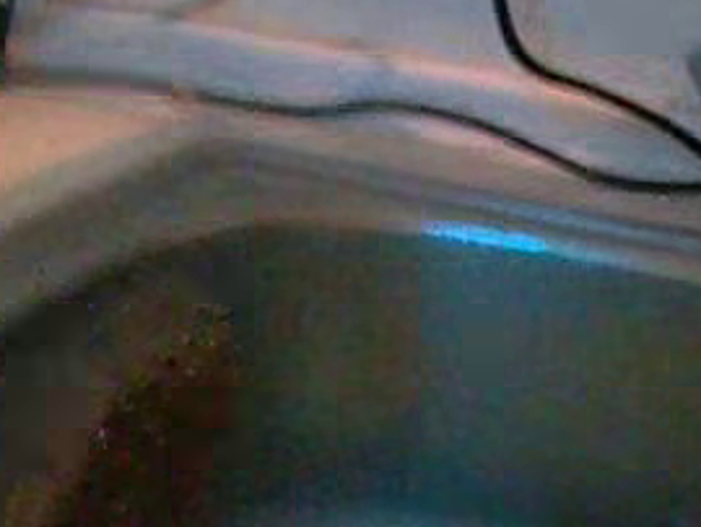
(1) quick q: point column 460, row 260 under 32 centimetres from the cam? Yes or no?
Solution: no
(2) Depth reading at point column 190, row 89?
Solution: roughly 55.5 centimetres
(3) camera to point column 37, row 507 distance pls
Solution: roughly 6.7 centimetres
(4) Which is closer to the camera if you compare point column 99, row 260 and point column 22, row 429?
Solution: point column 22, row 429
(5) Estimate the distance that separates point column 22, row 429 and point column 559, row 14.
Solution: roughly 43.7 centimetres
(6) Please compute the straight-line distance between point column 99, row 260 and point column 37, row 507.
Solution: roughly 32.7 centimetres
(7) Report the depth value at point column 603, row 364.
Solution: roughly 43.2 centimetres
(8) Work out how far point column 559, row 14 is from the camera's viewpoint.
Solution: roughly 47.4 centimetres
